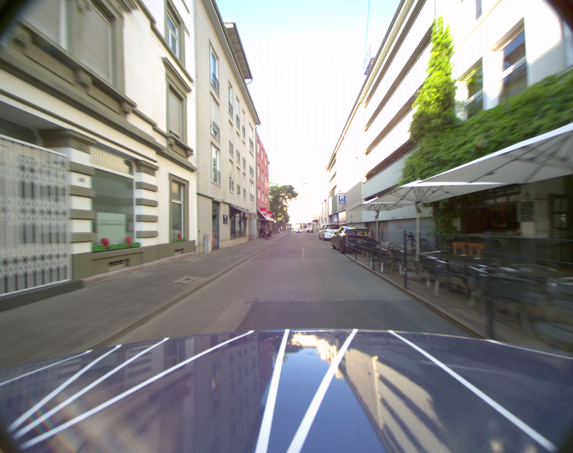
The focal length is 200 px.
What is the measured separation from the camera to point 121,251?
5.82 meters

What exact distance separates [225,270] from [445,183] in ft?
23.5

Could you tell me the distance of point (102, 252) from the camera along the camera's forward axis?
17.3 feet

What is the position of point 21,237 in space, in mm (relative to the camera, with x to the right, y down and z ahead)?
(-4913, 152, 3708)

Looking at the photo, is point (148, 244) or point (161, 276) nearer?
point (161, 276)

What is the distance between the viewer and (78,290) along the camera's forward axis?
175 inches

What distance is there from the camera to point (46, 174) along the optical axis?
4.21m

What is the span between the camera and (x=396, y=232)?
13.9 m

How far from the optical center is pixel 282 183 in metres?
49.9

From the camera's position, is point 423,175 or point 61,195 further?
point 423,175

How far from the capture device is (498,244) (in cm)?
663

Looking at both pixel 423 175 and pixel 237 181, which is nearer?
pixel 423 175

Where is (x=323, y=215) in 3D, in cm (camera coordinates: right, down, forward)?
(1015, -359, 5705)

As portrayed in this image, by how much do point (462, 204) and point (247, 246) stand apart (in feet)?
44.9

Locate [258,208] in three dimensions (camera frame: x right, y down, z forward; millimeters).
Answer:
(-3599, -2498, 25361)

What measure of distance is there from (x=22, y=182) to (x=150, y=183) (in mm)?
3251

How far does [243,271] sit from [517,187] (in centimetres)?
794

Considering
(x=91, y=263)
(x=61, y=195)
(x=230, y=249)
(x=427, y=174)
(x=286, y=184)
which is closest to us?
(x=61, y=195)

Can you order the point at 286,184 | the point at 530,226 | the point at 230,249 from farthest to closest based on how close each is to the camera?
1. the point at 286,184
2. the point at 230,249
3. the point at 530,226

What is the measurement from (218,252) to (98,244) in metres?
6.87

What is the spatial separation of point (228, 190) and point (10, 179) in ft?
37.1

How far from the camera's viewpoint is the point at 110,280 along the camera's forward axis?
17.7ft

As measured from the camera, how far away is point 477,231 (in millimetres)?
8371
